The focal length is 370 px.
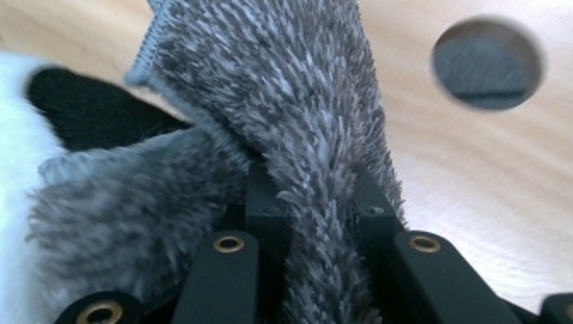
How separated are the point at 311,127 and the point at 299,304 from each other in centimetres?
3.9

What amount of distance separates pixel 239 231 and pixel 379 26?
153 mm

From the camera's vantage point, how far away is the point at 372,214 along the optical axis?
0.256ft

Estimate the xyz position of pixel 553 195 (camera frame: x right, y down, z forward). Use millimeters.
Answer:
(113, 14, 160)

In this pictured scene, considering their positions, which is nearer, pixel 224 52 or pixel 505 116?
pixel 224 52

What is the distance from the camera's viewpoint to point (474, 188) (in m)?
0.164

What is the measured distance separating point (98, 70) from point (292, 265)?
17.9cm

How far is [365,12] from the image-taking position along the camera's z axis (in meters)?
0.194

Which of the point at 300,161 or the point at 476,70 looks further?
the point at 476,70

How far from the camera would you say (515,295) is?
0.497ft

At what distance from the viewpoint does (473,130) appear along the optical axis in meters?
0.171

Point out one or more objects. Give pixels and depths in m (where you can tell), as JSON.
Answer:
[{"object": "grey fuzzy cloth", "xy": [289, 130], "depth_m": 0.087}, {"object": "black ear", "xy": [96, 116]}]

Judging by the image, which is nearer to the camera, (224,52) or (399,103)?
(224,52)

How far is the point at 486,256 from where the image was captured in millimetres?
156

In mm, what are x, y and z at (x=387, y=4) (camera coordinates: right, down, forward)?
(52, -82, 193)

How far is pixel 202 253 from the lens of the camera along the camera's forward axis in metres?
0.068

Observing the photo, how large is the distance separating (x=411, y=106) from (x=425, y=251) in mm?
119

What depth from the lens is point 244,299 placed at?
57mm
